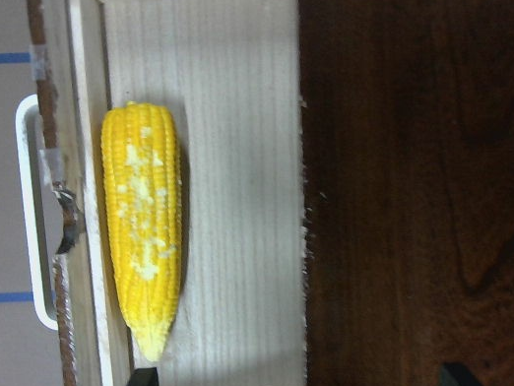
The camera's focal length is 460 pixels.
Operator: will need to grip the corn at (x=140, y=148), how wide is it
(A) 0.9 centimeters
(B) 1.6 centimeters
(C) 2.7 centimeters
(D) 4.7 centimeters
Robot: D
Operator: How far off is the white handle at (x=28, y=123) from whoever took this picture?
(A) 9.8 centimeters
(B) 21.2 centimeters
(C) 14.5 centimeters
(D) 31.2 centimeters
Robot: D
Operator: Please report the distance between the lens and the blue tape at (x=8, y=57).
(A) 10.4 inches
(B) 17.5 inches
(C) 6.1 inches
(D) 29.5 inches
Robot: B
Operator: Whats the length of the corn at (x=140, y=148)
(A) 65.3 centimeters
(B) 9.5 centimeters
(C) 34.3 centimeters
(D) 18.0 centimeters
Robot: D
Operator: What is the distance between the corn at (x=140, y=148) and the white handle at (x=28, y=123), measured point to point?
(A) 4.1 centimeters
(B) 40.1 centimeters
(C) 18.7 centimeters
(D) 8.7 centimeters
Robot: D
